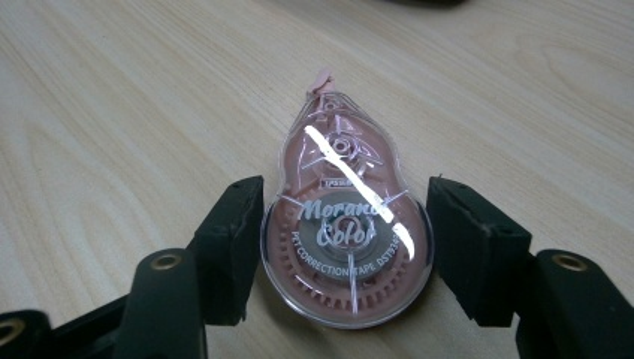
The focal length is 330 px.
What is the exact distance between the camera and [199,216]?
0.113 m

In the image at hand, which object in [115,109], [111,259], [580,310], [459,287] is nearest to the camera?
[580,310]

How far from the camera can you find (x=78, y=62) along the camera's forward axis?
6.03 inches

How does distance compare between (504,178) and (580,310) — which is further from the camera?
(504,178)

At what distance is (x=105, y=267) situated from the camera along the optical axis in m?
0.105

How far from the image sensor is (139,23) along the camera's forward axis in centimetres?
16.8

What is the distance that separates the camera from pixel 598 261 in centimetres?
10.4

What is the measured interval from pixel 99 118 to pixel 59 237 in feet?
0.171

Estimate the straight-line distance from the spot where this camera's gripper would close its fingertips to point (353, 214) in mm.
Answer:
28

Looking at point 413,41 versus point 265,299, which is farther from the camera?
point 413,41

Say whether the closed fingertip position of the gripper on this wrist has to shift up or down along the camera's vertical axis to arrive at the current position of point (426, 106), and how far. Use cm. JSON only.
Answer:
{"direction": "up", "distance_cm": 3.7}

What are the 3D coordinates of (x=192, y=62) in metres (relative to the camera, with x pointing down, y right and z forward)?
(-0.055, -0.058, 0.152)

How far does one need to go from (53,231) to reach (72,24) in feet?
0.389

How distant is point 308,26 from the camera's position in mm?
164

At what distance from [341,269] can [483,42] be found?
140mm

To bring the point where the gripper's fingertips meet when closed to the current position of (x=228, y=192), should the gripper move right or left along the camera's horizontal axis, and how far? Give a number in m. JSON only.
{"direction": "left", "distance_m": 0.032}

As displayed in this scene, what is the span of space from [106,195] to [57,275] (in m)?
0.030

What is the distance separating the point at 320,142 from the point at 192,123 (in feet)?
0.214

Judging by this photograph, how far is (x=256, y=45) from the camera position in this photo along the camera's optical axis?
157 millimetres

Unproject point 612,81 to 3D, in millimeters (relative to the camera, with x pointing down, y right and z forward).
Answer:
(-43, 131, 144)

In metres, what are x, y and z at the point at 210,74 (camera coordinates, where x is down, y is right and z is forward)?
(-0.048, -0.049, 0.148)

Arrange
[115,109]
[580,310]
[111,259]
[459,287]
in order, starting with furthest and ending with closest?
1. [115,109]
2. [111,259]
3. [459,287]
4. [580,310]

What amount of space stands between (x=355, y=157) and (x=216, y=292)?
2.01 inches

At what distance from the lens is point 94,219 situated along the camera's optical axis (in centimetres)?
11.3

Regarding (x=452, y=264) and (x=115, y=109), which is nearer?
(x=452, y=264)

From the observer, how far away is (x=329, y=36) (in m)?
0.160

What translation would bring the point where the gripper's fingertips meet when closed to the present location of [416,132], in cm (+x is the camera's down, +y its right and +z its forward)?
(-2.5, 3.1, 1.8)
